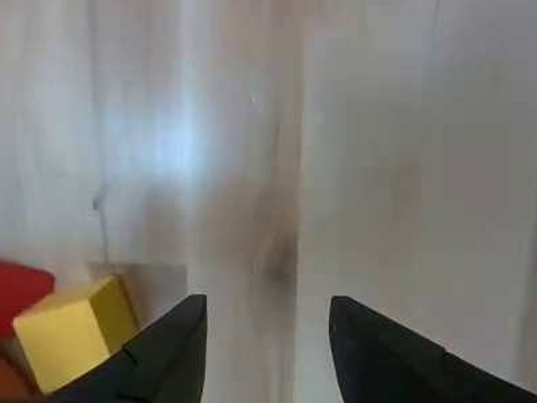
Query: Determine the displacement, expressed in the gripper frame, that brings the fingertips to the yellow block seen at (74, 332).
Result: left by 65 mm, then down by 26 mm, then forward by 34 mm
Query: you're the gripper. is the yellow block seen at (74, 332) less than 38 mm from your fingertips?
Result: no
